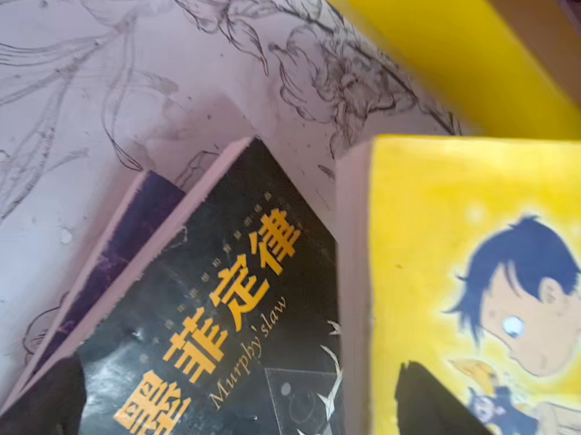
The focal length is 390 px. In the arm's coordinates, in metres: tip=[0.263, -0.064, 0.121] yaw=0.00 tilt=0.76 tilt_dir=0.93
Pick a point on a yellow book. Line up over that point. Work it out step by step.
Yellow book: pixel (579, 291)
Spot straight below the gripper: (138, 312)
Offset right in the image ≈ 0.132 m
Offset up in the image ≈ 0.011 m
Image right, in the arm's axes = (cos(yaw), sin(yaw)) = (cos(0.00), sin(0.00)) = (1.000, 0.000)
Image up, in the arm's axes = (-sin(yaw), cos(yaw)) = (0.000, 1.000)
Move = offset right × image right + offset up × image up = 0.132 × (1.000, 0.000) + 0.011 × (0.000, 1.000) = (0.132, 0.011) m
New position = tip + move = (0.263, -0.064) + (0.132, 0.011) = (0.395, -0.053) m
Length of the move = √(0.132² + 0.011²) = 0.132 m
Lined up before moving (within 0.02 m)? 0.132 ≥ 0.02, so no
